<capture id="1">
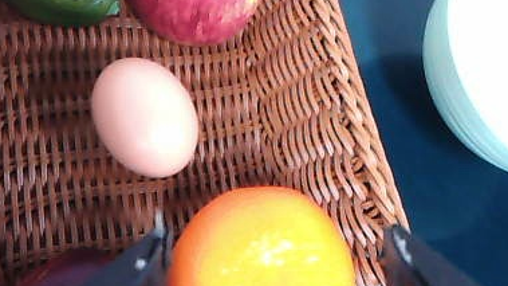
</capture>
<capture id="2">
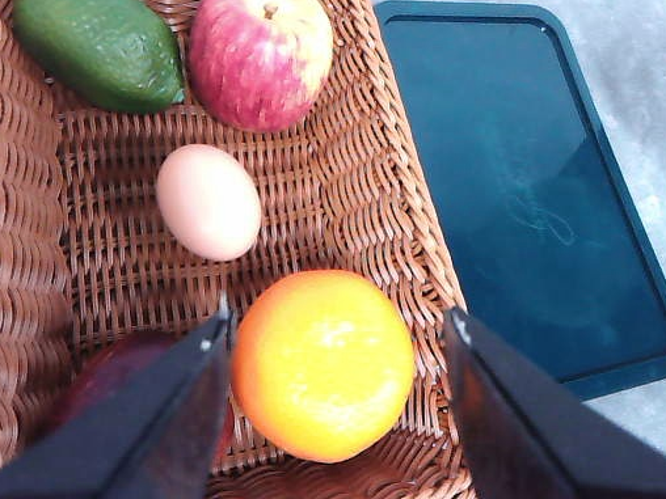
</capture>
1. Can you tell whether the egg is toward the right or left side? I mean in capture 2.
left
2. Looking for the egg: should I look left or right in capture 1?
left
